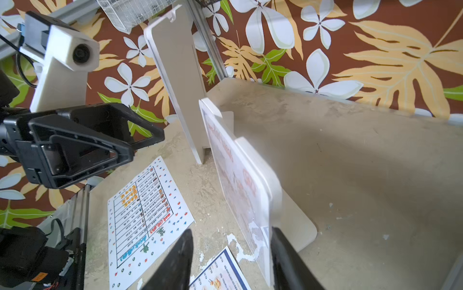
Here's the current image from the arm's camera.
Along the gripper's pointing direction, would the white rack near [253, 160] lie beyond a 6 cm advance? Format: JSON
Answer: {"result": false}
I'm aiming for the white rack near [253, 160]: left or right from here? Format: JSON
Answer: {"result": "right"}
